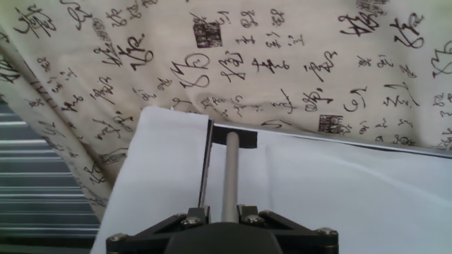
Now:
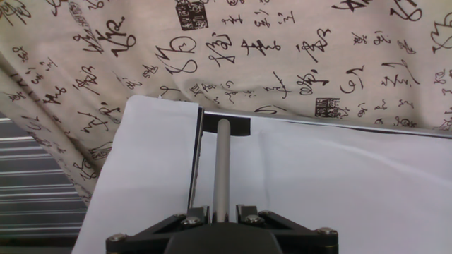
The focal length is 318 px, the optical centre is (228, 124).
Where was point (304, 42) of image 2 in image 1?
[311, 63]
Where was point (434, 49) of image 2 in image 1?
[434, 74]
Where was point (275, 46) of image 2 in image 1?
[283, 66]
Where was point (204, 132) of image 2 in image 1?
[213, 144]
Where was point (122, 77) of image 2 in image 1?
[138, 89]
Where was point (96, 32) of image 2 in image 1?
[117, 47]
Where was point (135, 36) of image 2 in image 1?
[153, 52]
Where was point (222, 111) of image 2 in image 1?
[230, 123]
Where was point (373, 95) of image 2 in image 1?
[374, 114]
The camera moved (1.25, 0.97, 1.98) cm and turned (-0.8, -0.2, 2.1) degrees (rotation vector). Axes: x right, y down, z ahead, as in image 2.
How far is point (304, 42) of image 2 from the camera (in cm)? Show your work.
Same point in image 1: (311, 63)
Lens distortion: small
Without the rotation = (311, 63) rotated by (0.8, 0.2, -2.1) degrees = (310, 55)
Parallax in y = 55 − 42 = 13 px
Pixels from centre = 55 − 124 = -69 px
Depth = (focal length × move down − pixels from centre × move ahead) ÷ parallax = (318 × 0.97 − (-69) × 1.98) ÷ 13 = (308.46 − (-136.62)) ÷ 13 = 445.08 ÷ 13 = 34.2 cm
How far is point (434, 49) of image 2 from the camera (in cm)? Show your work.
Same point in image 1: (434, 74)
Lens distortion: small
Without the rotation = (434, 74) rotated by (0.8, 0.2, -2.1) degrees = (434, 62)
Parallax in y = 62 − 49 = 13 px
Pixels from centre = 62 − 124 = -62 px
Depth = (focal length × move down − pixels from centre × move ahead) ÷ parallax = (318 × 0.97 − (-62) × 1.98) ÷ 13 = (308.46 − (-122.76)) ÷ 13 = 431.22 ÷ 13 = 33.2 cm
